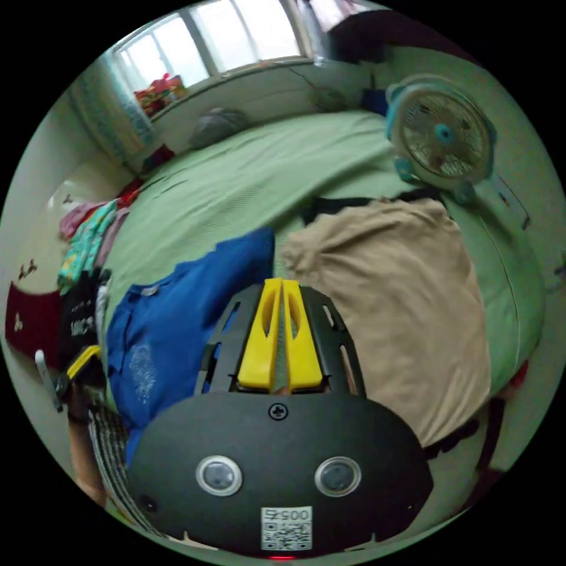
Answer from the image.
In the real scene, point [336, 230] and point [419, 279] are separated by fourteen centimetres, point to point.
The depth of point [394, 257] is nineteen centimetres.
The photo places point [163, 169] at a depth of eighty-nine centimetres.
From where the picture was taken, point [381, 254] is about twenty centimetres away.
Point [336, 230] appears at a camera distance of twenty-two centimetres.
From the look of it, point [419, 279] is eighteen centimetres from the camera.
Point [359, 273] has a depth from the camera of twenty centimetres.
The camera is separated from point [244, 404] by five centimetres.
